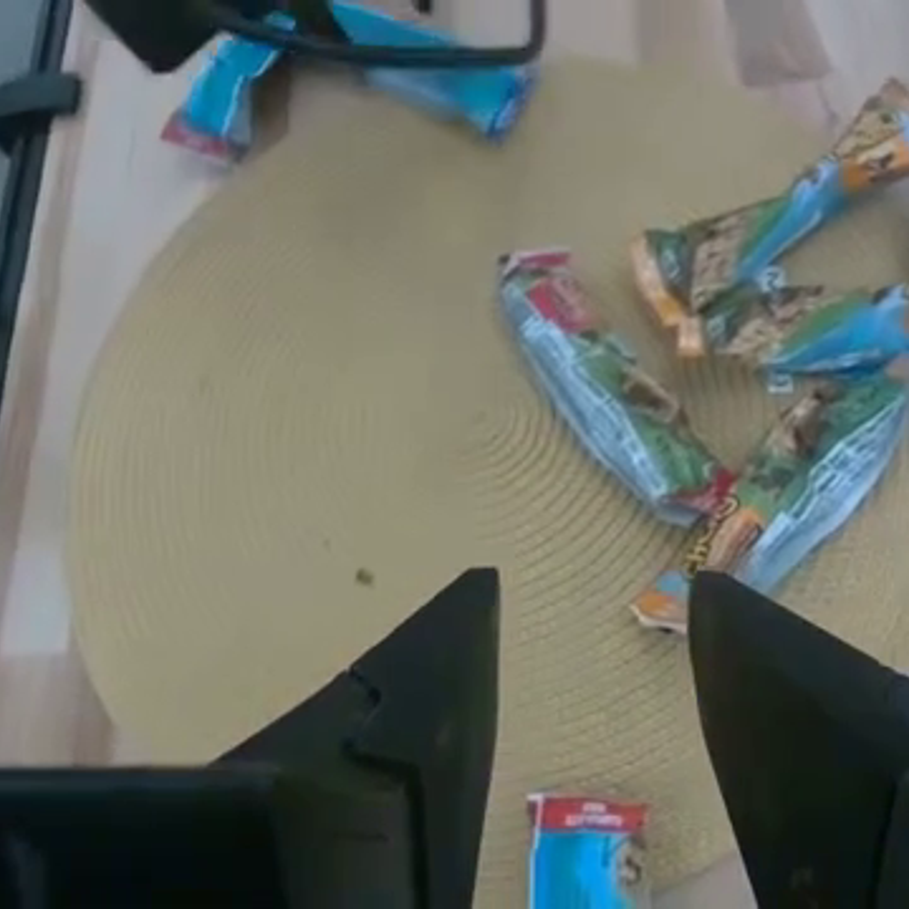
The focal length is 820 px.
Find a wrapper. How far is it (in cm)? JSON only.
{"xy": [624, 417], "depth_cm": 30.4}
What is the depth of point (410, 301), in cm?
36.4
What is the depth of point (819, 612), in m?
0.29
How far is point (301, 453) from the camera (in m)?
0.35
